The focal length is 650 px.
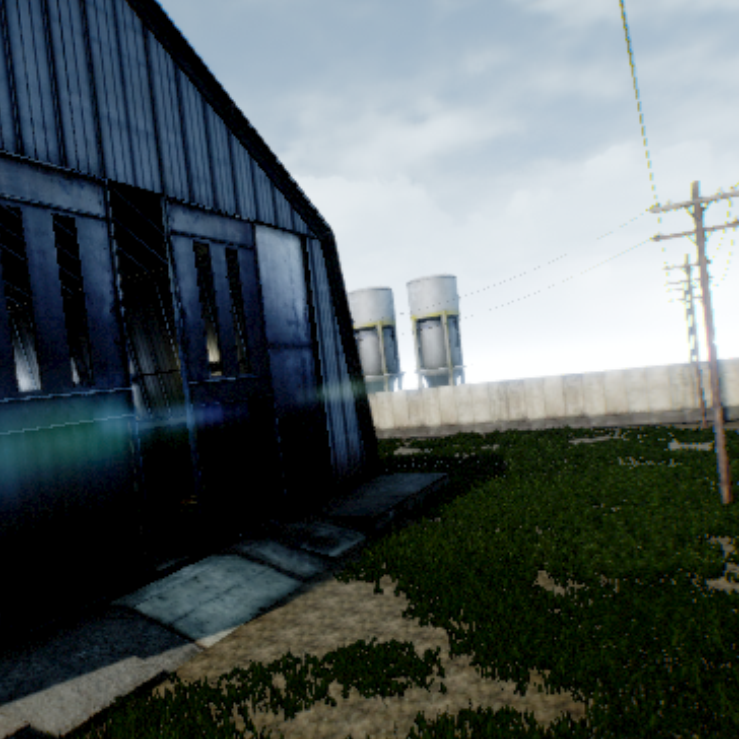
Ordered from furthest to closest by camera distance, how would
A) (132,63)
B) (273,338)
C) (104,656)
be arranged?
1. (273,338)
2. (132,63)
3. (104,656)

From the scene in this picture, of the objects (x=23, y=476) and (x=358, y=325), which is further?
(x=358, y=325)

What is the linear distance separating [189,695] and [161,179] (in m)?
14.1

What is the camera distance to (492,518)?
21549mm

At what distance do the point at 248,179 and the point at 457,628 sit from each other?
16563 millimetres

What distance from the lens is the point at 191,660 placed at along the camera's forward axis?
1262 centimetres

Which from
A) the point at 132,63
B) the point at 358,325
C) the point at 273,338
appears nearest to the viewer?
the point at 132,63

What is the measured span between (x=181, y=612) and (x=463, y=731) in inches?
308

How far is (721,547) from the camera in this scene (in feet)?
58.5

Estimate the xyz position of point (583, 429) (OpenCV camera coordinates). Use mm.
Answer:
(12769, 3815, 42127)

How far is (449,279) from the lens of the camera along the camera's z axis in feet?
183

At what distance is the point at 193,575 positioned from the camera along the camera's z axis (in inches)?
642

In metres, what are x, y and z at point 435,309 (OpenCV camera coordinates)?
(5.03, -4.80, 55.37)

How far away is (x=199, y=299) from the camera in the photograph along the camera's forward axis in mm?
19429

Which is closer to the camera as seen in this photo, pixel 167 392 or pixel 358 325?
pixel 167 392

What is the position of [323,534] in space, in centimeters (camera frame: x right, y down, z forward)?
(-156, 535, 2061)

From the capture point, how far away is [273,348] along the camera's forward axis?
23292mm

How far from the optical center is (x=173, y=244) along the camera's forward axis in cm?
1857

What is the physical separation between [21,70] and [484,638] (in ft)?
52.2

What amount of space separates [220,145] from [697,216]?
14904 mm

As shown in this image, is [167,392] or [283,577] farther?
[167,392]

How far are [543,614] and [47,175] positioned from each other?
14.6 metres

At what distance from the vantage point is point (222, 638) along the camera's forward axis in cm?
1370
